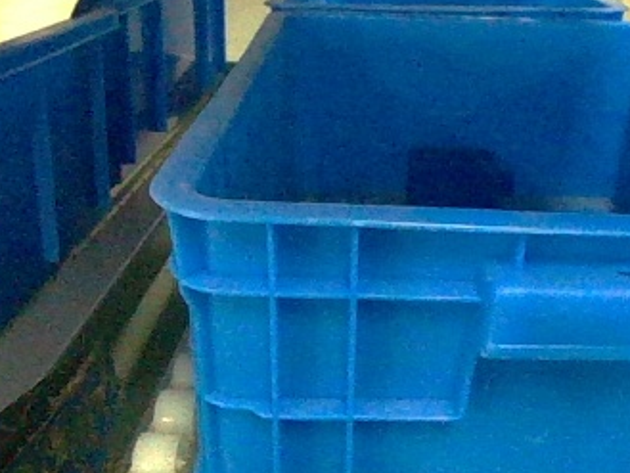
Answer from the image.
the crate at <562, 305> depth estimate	23.3cm
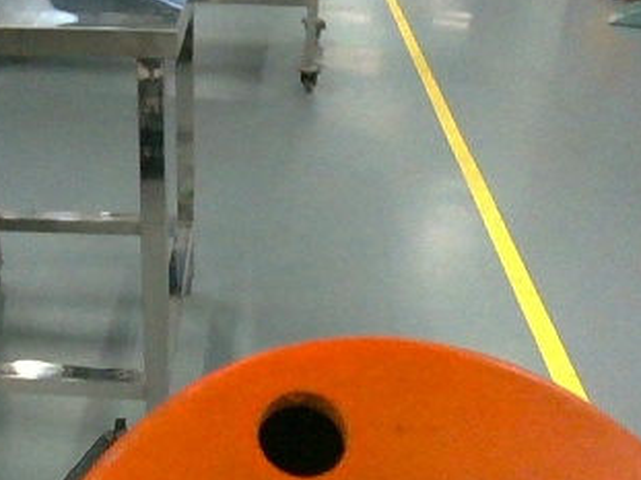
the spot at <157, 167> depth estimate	118.9cm
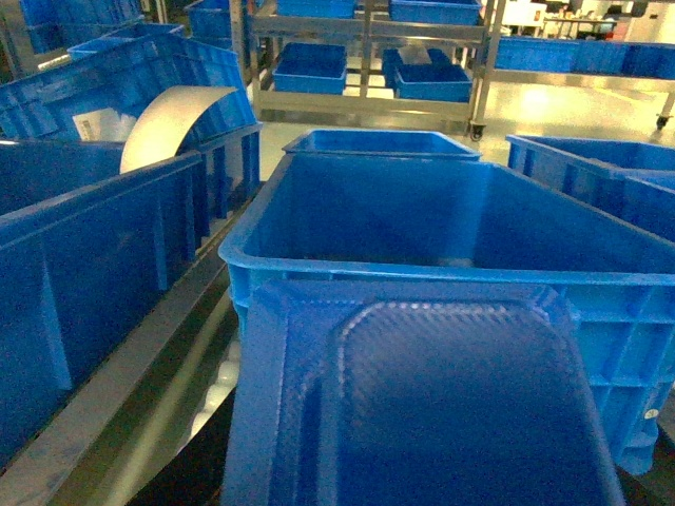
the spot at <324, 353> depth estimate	7.0cm
